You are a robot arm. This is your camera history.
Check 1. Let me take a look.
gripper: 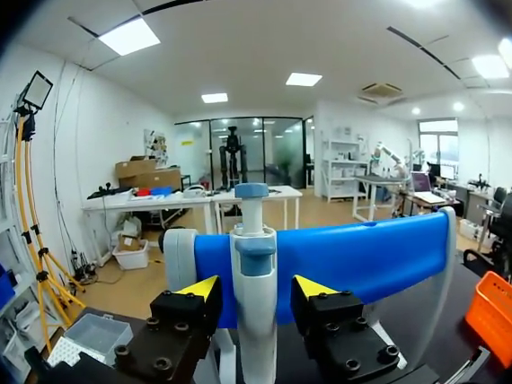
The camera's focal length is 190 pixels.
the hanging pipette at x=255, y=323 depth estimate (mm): 85
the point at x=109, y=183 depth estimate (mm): 1636
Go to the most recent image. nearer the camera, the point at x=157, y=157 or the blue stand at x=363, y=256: blue stand at x=363, y=256
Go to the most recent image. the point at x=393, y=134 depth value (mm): 4237
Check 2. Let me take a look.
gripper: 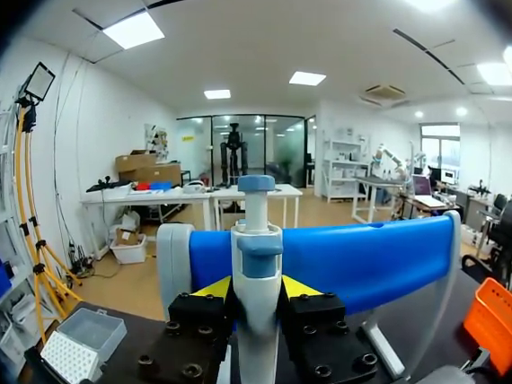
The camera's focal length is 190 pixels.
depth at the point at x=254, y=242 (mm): 79
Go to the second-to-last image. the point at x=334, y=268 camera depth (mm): 118
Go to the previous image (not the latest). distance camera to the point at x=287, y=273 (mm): 116
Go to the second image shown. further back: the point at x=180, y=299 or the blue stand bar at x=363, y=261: blue stand bar at x=363, y=261
